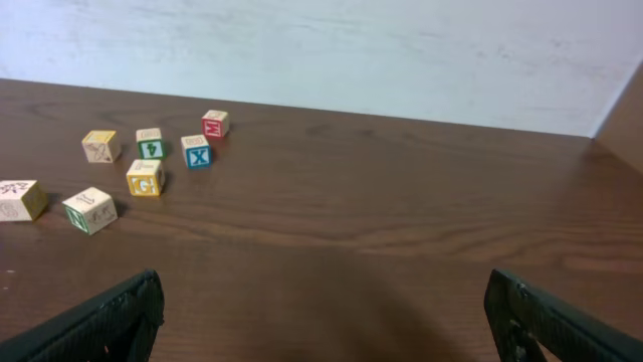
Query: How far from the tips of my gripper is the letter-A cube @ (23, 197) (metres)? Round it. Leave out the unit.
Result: 0.35
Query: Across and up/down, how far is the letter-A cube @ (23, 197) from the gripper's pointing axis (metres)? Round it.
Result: 0.28 left, then 0.07 down
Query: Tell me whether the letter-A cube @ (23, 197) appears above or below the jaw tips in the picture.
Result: above
